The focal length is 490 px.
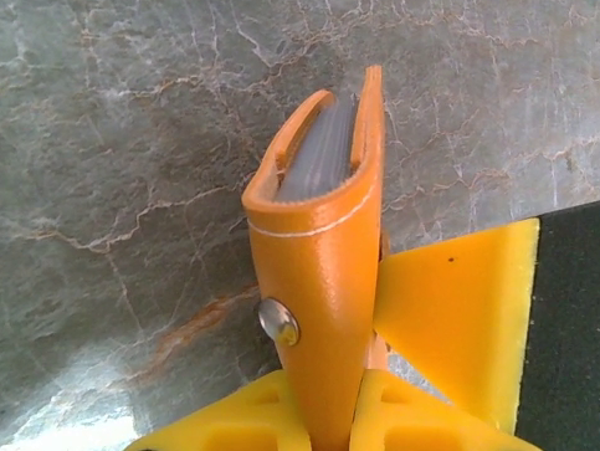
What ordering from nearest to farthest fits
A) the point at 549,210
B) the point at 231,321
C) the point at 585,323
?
the point at 585,323 → the point at 231,321 → the point at 549,210

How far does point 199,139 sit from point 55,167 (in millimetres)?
32

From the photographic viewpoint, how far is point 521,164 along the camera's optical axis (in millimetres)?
217

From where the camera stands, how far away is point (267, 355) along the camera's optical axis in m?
0.14

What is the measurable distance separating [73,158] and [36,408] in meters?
0.05

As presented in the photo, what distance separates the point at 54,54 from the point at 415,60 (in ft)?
0.37

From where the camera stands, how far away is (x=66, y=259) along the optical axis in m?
0.10

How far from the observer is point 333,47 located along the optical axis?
140 millimetres

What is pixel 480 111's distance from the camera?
7.54 inches

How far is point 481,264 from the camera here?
7.8cm

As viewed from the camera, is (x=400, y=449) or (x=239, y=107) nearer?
(x=400, y=449)

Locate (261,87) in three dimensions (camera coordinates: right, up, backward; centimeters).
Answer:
(-1.0, 3.6, -12.7)

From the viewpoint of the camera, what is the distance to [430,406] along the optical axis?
7.5cm

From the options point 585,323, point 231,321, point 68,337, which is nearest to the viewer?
point 585,323

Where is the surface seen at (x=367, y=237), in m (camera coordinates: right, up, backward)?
(0.009, -0.002, -0.063)

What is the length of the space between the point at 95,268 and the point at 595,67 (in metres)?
0.28

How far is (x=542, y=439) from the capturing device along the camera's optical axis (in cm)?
7.1

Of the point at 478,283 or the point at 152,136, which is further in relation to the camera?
the point at 152,136

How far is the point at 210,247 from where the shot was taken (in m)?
0.12

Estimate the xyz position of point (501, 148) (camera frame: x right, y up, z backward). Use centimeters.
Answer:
(8.6, 3.3, -20.4)

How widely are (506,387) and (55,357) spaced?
0.287ft

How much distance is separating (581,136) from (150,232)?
241 millimetres
